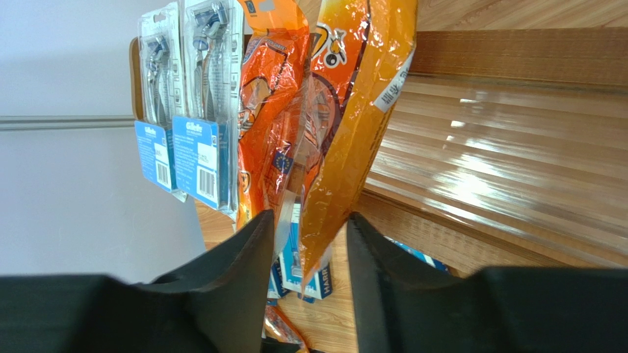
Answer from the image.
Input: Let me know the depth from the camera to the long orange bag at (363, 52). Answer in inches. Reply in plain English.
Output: Approximately 4 inches.
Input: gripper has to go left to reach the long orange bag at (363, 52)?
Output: no
